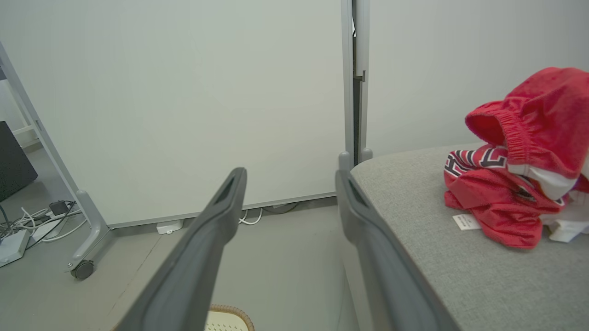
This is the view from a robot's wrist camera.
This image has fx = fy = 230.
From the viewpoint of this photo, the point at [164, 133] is 71 centimeters away.
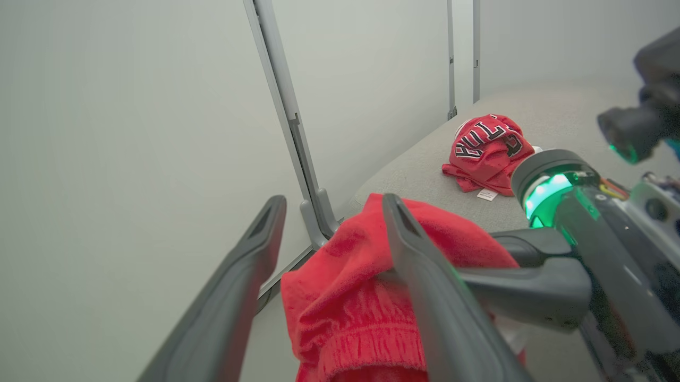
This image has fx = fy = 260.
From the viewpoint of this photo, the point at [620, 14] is 86 centimeters away.
